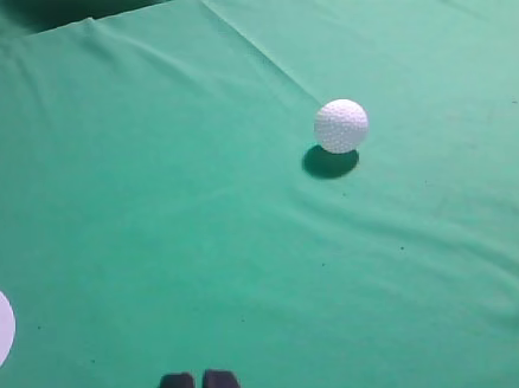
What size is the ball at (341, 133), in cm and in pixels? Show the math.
Actual size ≈ 3.9 cm
Edge pixels: (341, 99), (341, 153)
Size in pixels = 153 - 99 = 54 px
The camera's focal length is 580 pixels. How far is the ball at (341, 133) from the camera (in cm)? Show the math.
Distance = focal length * actual size / size in pixels = 580 * 3.9 / 54 = 41.9 cm
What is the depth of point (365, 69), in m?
0.55
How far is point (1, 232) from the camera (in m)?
0.43
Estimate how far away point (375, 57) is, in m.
0.56
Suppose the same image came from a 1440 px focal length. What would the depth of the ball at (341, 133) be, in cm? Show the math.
Distance = focal length * actual size / size in pixels = 1440 * 3.9 / 54 = 104.0 cm
